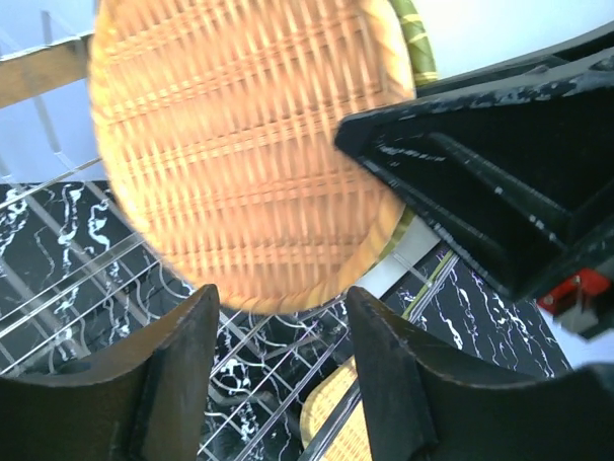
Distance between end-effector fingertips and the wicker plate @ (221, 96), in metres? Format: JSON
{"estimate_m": 0.104}
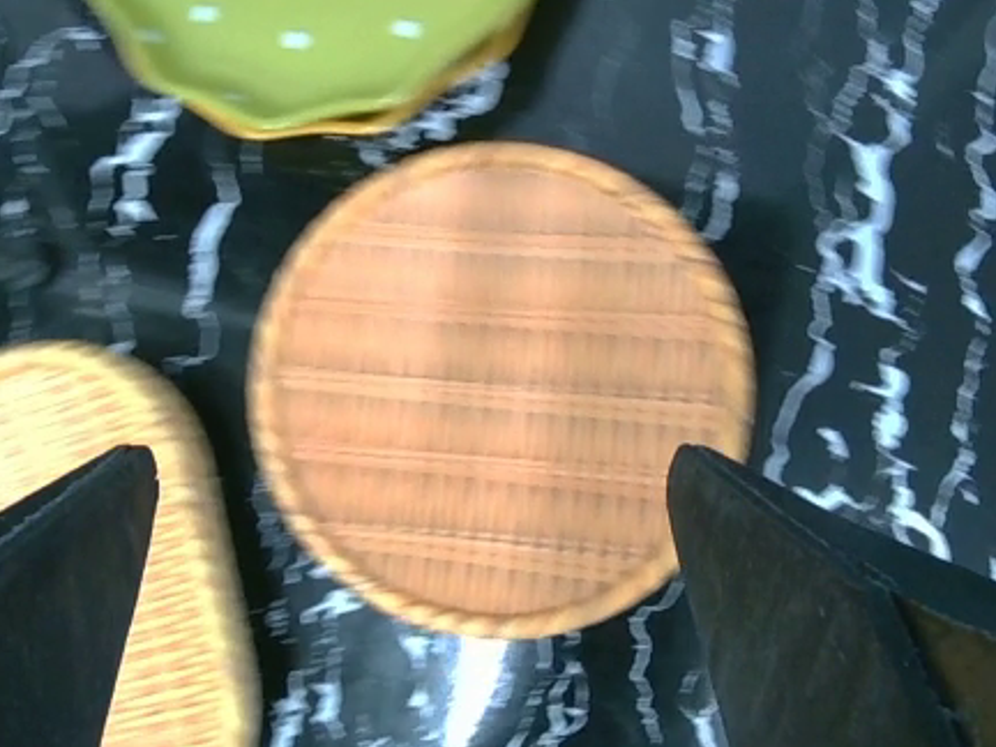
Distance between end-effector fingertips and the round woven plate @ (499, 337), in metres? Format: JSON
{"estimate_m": 0.188}
